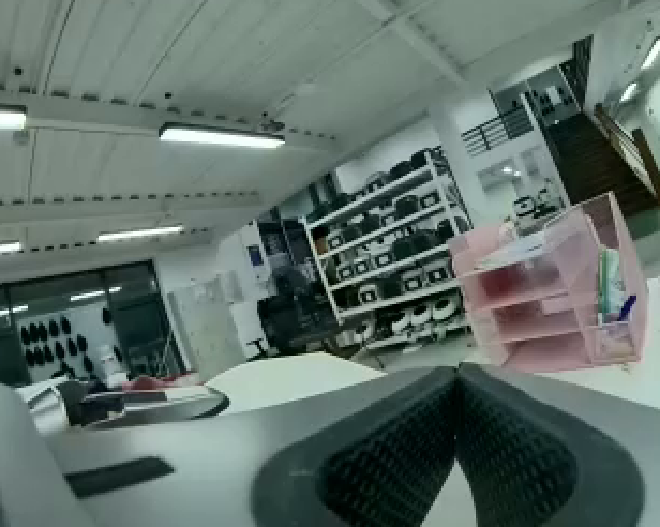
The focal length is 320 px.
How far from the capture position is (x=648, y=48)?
241.1 cm

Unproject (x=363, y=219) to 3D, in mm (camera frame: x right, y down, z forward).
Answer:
(398, -544, 4099)

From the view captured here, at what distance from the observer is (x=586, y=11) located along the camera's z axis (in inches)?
76.62

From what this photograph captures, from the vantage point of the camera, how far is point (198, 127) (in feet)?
8.510

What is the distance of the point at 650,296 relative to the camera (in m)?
0.512

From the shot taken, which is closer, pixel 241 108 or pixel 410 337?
pixel 241 108

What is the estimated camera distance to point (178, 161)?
3845 millimetres

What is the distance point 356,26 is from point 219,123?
1.651 metres

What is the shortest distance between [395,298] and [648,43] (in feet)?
17.099

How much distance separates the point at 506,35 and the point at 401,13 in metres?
1.526

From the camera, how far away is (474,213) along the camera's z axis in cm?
326.6

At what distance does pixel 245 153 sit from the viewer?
13.453ft

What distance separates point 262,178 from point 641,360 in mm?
5142

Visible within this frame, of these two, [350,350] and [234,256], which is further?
[234,256]

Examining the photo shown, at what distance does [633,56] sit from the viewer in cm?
274.6

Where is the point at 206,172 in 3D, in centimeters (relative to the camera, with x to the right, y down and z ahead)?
(-164.3, -111.4, 432.5)

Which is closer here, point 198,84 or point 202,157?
point 198,84

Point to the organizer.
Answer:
[556,292]
